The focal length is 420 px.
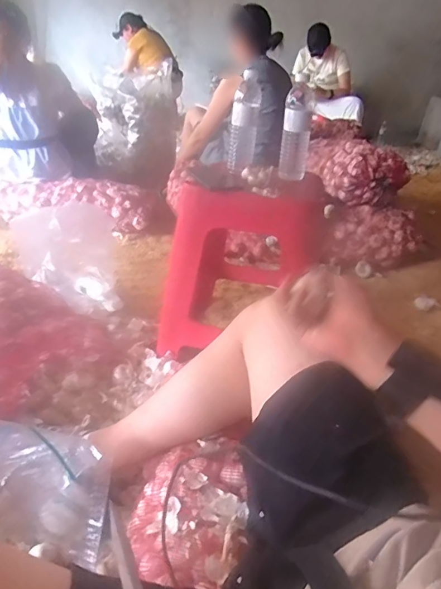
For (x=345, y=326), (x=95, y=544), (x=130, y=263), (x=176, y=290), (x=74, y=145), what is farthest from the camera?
(x=74, y=145)

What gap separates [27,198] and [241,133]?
1.292 meters

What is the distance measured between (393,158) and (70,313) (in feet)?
4.568

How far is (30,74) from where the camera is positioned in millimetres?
1899

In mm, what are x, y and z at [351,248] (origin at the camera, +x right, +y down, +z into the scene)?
(537, -188, 1727)

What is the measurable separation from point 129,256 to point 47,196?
0.507m

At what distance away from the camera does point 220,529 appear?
1.899 feet

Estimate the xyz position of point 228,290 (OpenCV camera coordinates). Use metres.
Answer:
(0.029, -0.013, 1.528)

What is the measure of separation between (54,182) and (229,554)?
1.819 m

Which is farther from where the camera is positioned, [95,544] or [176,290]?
[176,290]

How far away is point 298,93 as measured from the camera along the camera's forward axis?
918mm

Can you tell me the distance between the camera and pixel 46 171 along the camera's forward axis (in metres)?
1.951

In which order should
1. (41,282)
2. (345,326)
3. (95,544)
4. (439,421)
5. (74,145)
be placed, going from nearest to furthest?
(439,421) → (345,326) → (95,544) → (41,282) → (74,145)

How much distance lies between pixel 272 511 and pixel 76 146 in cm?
218.6

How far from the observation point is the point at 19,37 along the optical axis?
1857mm

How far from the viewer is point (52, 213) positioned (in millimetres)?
1091

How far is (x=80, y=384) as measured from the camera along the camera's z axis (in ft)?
3.120

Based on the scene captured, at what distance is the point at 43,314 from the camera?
108.8 centimetres

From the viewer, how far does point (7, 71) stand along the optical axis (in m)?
1.829

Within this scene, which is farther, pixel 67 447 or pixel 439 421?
pixel 67 447

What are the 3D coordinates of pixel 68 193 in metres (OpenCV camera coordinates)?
(-0.680, -0.453, 1.890)

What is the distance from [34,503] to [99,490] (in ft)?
0.445

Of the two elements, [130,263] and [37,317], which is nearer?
[37,317]
